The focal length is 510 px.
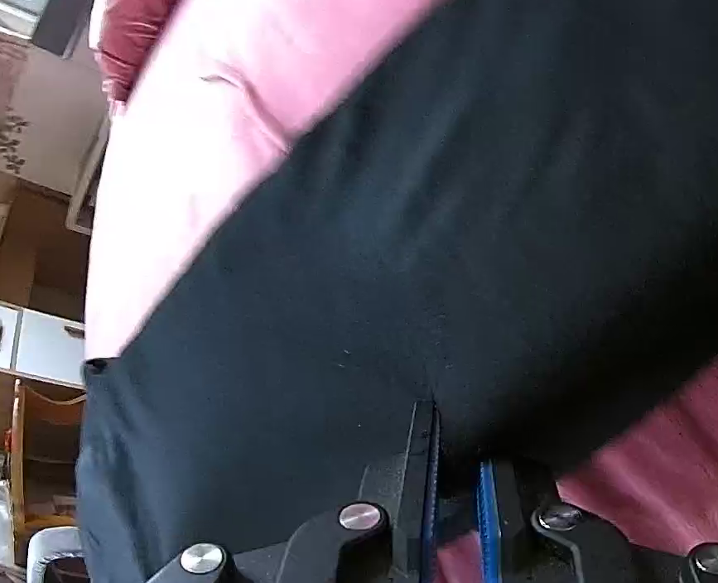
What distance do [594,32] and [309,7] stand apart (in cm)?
29.8

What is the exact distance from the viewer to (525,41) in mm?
148

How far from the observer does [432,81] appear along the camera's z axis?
18.0 centimetres

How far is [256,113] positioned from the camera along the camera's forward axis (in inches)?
14.33

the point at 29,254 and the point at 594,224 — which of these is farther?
the point at 29,254

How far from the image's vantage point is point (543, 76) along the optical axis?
13.7cm

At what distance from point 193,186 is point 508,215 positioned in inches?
14.54

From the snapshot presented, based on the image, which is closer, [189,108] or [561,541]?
[561,541]

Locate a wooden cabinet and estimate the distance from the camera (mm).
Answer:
(17, 332), 1510 mm

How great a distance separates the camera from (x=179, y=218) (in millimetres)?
447

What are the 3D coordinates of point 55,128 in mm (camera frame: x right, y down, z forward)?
(-1262, -630, 1728)

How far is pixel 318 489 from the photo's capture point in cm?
18.2

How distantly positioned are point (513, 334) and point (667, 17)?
0.100 meters

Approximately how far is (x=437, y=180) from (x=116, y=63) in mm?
1151

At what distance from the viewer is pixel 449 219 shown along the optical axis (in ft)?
0.497

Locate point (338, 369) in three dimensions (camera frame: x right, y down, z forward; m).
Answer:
(-0.008, 0.028, 0.183)

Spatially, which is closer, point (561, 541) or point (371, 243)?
point (561, 541)

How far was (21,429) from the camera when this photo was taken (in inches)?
49.41

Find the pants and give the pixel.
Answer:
(582, 160)
